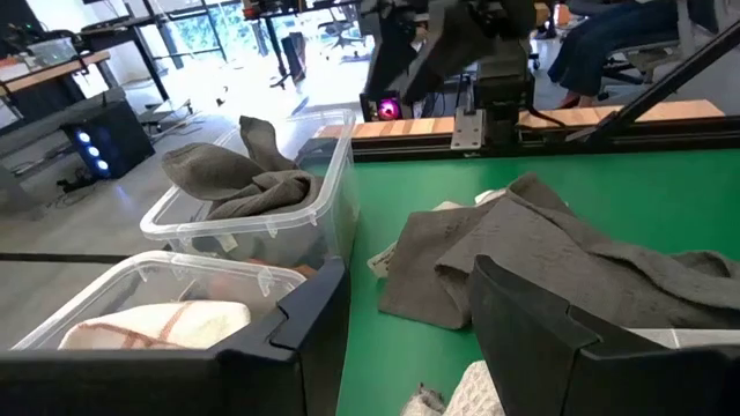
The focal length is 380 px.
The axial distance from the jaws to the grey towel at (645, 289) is 16 cm.
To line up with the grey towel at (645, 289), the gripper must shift right.
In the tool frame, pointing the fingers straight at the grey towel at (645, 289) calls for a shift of 21 cm to the right and 10 cm down.
